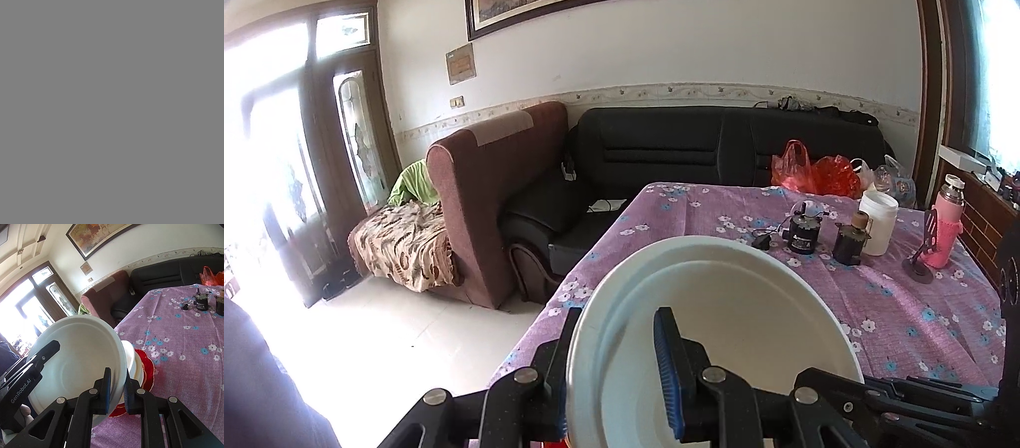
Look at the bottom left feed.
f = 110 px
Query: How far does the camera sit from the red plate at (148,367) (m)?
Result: Approx. 0.229 m.
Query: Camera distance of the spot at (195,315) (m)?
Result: Approx. 0.306 m.
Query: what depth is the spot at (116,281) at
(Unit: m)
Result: Approx. 1.502 m.
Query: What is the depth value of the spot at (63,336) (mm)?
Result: Approx. 165 mm.
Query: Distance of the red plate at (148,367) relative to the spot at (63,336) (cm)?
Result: Approx. 19.2 cm.
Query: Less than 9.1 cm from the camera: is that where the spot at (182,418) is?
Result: Yep.
